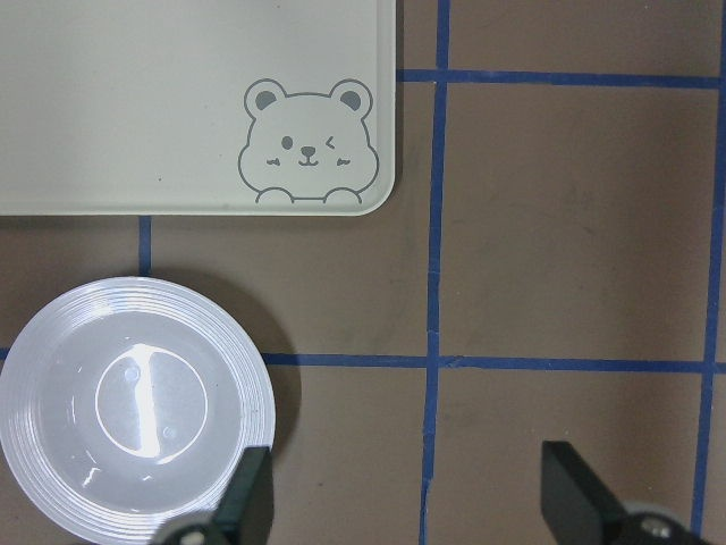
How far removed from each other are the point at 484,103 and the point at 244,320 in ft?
0.883

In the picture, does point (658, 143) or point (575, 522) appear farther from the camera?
point (658, 143)

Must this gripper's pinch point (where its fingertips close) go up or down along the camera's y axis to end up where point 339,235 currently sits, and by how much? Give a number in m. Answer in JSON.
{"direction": "up", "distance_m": 0.088}

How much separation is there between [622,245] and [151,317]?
390 mm

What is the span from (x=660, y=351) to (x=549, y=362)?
0.095 metres

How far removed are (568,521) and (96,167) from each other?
43.3 centimetres

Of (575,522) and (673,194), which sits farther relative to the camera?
(673,194)

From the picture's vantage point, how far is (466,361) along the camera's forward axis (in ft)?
1.475

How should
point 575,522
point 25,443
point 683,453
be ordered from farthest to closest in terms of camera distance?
1. point 683,453
2. point 25,443
3. point 575,522

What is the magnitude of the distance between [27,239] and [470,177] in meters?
0.373

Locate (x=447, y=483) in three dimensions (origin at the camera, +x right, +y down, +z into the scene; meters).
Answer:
(0.071, 0.183, 0.458)

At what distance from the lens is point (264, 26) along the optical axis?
42.5 centimetres

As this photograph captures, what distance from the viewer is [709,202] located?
0.439 metres

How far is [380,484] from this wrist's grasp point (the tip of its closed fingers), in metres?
0.323

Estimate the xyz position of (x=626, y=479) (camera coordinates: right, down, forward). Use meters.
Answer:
(0.227, 0.180, 0.458)

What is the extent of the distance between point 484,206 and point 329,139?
0.140m

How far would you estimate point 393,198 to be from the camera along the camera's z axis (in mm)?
438

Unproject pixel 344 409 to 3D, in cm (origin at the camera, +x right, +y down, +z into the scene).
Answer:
(-1.8, 11.7, 45.3)

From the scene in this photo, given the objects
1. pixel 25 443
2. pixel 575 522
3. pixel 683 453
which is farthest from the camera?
pixel 683 453

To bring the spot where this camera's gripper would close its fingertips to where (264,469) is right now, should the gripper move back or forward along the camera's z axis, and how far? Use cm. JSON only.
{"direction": "back", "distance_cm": 2.0}

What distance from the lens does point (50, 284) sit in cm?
44.5

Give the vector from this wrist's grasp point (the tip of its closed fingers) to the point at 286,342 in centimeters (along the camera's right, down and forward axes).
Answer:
(-7.9, 0.2, 28.9)

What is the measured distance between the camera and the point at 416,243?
1.448 feet

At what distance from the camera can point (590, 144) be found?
0.435 meters

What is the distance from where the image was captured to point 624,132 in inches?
17.10

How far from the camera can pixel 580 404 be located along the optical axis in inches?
17.81

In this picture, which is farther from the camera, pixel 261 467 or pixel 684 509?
pixel 684 509
